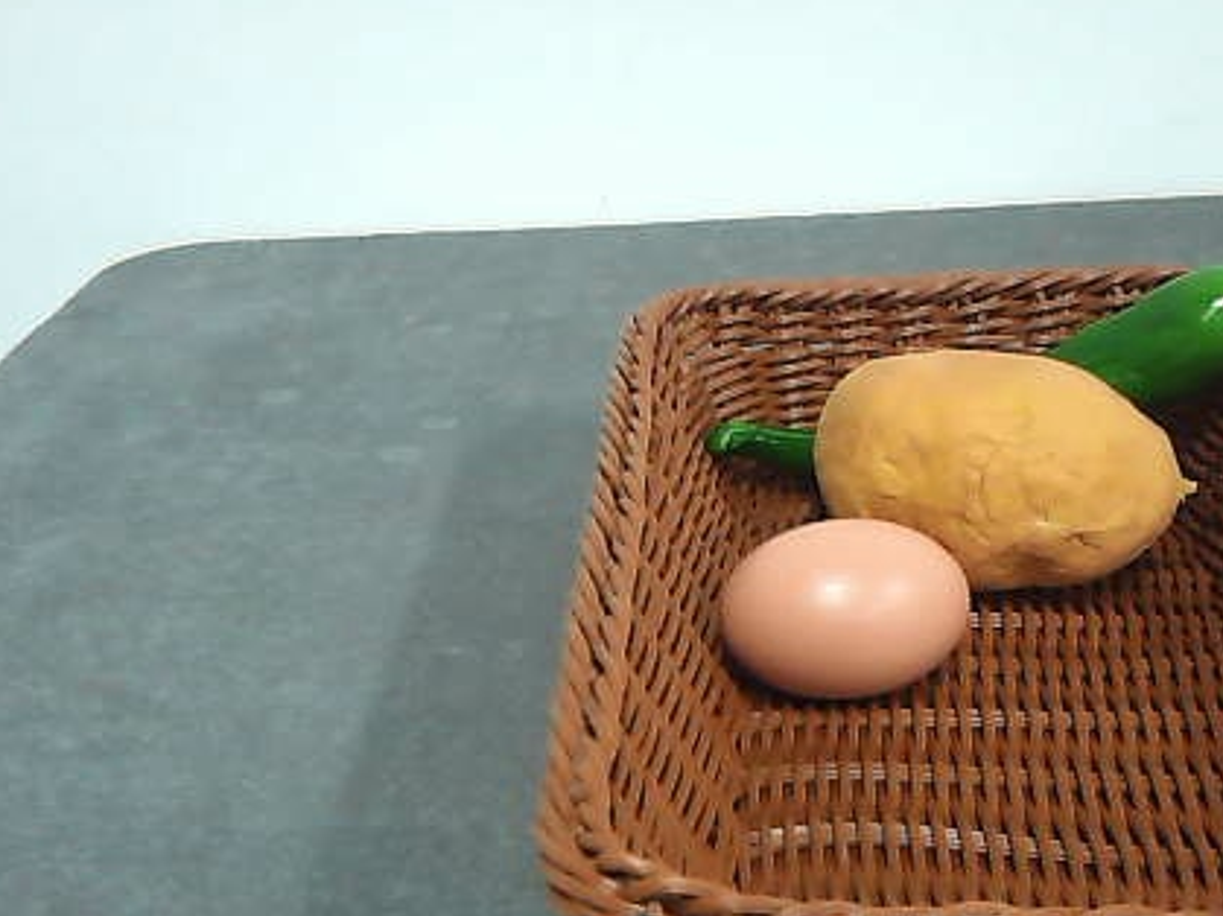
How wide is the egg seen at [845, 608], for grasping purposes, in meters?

0.058 meters.

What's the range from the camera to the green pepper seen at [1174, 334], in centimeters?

36.7 centimeters.

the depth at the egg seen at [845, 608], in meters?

0.301 meters.

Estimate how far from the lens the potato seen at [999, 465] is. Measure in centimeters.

32.5 centimeters.

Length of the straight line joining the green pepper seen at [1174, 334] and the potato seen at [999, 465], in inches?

3.3 inches.

